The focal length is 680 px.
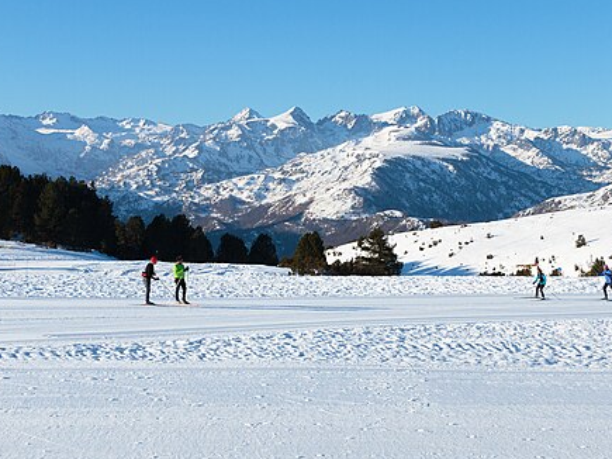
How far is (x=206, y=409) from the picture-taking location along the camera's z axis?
999 cm

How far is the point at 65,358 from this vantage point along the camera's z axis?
13657 mm

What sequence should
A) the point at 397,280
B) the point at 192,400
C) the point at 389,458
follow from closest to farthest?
the point at 389,458, the point at 192,400, the point at 397,280

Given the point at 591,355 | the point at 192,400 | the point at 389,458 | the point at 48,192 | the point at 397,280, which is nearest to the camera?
the point at 389,458

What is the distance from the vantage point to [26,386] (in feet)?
35.9

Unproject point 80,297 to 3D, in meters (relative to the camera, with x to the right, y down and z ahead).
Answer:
(-9.25, 2.81, 27.51)

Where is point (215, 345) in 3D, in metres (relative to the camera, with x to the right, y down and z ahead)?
(-2.10, 2.70, 15.83)

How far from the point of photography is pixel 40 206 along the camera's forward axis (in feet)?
238

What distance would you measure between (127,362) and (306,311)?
11.3 m

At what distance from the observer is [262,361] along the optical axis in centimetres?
1424

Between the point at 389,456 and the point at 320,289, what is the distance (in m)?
26.5

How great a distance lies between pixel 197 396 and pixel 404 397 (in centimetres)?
334

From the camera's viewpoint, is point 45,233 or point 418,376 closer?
point 418,376

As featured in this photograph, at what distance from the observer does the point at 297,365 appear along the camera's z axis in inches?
546

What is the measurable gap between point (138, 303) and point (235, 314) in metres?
4.85

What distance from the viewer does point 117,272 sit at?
43155 mm

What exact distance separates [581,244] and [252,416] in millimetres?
51155

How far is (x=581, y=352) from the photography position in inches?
661

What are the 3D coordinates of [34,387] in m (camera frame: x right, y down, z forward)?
(-4.43, 2.59, 10.87)

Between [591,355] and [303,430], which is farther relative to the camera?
[591,355]

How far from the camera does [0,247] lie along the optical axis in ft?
205

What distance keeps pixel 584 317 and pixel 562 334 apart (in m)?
4.50

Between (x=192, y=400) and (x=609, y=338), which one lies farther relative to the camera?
(x=609, y=338)
